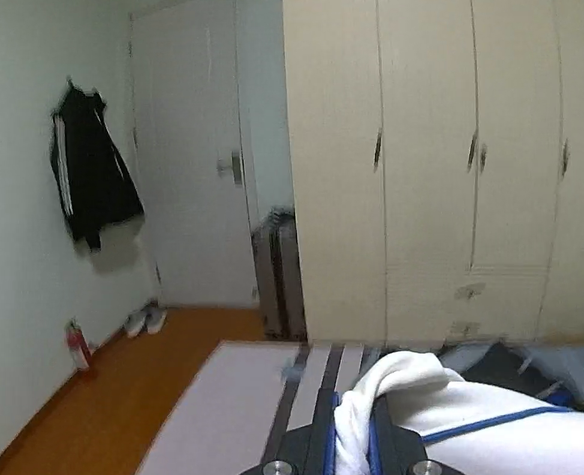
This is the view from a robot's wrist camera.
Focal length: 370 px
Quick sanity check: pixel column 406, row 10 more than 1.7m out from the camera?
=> Nope
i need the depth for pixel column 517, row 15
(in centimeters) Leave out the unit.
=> 114.8
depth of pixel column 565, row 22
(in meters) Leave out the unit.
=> 1.085
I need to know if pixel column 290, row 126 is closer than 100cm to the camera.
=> Nope
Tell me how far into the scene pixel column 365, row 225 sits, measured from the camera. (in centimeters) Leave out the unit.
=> 158.4
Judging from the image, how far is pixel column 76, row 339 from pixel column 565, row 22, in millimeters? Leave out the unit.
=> 2944
